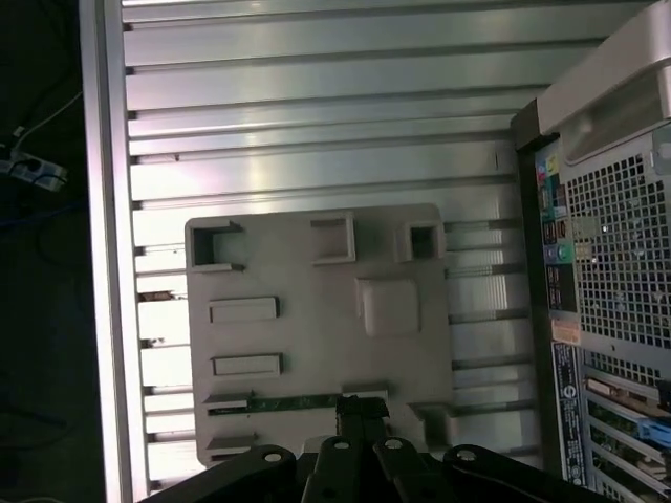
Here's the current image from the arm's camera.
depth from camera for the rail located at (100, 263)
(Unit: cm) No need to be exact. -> Around 35cm
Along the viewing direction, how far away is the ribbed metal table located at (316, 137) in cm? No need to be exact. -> Around 36cm
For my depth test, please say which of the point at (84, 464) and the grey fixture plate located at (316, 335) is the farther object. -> The point at (84, 464)
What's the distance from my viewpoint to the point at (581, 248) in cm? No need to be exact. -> Around 29cm
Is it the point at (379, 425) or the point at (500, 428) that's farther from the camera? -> The point at (500, 428)
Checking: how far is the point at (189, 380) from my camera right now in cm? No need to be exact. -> Around 35cm
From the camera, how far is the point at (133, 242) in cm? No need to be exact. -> Around 36cm
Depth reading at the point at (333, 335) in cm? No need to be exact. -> Around 35cm
